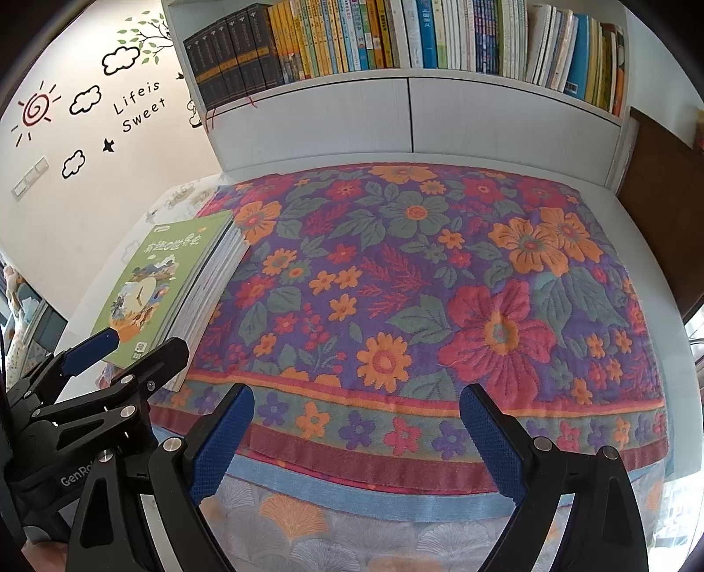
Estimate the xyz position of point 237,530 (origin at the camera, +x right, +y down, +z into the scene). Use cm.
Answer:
(-9.7, 18.4, 15.5)

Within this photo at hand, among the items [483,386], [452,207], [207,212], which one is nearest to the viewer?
[483,386]

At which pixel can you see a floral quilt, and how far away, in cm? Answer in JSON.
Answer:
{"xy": [417, 286], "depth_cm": 27.0}

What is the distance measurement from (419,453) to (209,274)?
0.281 meters

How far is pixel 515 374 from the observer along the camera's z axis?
0.199 m

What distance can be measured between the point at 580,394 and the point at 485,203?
282 millimetres

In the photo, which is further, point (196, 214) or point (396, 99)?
point (196, 214)

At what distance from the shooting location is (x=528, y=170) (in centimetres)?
40.5

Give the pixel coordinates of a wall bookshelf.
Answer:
[396, 49]

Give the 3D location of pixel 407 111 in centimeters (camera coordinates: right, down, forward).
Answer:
(10.4, -38.5, 41.9)

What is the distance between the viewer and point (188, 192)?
23.06 inches

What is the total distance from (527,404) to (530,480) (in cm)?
16.2

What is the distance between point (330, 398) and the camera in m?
0.215

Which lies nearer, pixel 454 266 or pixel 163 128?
pixel 454 266

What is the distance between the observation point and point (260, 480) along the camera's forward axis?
0.181 metres

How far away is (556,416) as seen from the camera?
168mm

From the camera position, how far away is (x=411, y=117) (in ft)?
1.416

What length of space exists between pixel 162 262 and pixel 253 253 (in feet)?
0.406

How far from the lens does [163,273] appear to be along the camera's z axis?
0.834 ft
